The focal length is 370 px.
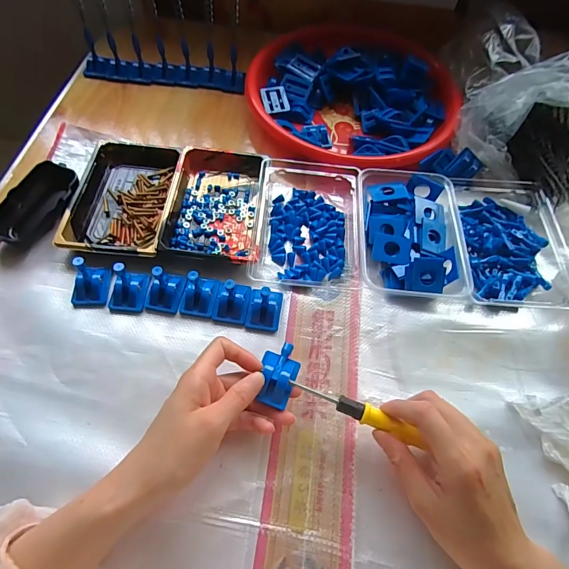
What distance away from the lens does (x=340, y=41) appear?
0.604 meters

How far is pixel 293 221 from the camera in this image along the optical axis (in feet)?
1.457

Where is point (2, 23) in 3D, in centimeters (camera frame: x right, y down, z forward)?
(-82.7, -76.4, 109.1)

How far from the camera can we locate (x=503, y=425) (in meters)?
0.347

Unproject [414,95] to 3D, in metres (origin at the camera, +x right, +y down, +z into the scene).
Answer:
(0.182, -0.265, 0.522)

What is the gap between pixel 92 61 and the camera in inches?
22.44

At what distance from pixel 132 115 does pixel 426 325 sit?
1.596 feet

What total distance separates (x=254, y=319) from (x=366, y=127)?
33.6 centimetres

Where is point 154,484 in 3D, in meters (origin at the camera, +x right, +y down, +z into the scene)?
(-0.086, 0.133, 0.248)

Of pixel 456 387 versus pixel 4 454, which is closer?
pixel 4 454

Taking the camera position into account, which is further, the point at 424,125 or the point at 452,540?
the point at 424,125

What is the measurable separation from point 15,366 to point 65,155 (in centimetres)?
28.4

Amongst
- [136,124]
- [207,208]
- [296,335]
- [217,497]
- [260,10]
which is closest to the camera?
[217,497]

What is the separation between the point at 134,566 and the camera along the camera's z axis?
27.4 centimetres

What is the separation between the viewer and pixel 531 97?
0.450 metres

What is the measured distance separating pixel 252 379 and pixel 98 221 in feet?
0.899

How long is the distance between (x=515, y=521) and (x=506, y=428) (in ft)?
0.315

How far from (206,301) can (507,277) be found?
33.2 cm

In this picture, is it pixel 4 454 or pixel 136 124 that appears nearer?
pixel 4 454

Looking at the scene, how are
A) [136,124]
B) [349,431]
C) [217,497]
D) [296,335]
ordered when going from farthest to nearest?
[136,124] → [296,335] → [349,431] → [217,497]

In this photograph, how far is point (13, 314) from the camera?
14.56 inches

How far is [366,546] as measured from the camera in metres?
0.294

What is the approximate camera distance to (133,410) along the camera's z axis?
0.338 metres
